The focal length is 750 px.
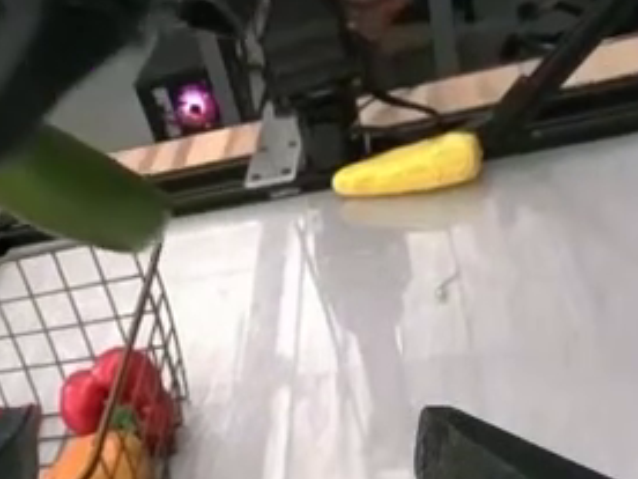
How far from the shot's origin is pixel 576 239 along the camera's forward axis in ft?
1.897

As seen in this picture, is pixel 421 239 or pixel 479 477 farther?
pixel 421 239

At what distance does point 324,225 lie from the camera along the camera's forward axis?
66.6cm

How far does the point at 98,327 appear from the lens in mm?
613

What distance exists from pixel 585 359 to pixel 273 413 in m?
0.188

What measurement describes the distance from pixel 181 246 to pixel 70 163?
1.314 ft

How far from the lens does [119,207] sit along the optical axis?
1.037 feet

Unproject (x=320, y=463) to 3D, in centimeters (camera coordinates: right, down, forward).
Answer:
(0.0, 13.4, 44.6)

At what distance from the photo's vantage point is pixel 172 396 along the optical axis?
1.677 feet

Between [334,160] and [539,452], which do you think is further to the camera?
[334,160]

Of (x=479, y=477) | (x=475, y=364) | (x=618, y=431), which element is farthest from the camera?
(x=475, y=364)

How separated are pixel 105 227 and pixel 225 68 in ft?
6.401

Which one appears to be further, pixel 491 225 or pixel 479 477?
pixel 491 225

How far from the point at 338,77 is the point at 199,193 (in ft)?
0.589

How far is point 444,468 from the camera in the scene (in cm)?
10.0

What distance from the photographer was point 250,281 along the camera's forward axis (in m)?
0.619

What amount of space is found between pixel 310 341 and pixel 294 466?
114 millimetres

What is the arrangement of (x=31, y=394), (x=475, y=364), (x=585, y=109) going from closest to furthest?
1. (x=475, y=364)
2. (x=31, y=394)
3. (x=585, y=109)

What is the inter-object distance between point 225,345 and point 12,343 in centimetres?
20.9

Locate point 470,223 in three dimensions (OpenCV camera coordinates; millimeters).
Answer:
(113, -11, 623)

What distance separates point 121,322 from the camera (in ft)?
2.002

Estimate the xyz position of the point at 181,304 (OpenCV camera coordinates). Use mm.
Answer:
(-115, 54, 615)

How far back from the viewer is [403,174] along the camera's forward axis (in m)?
0.665
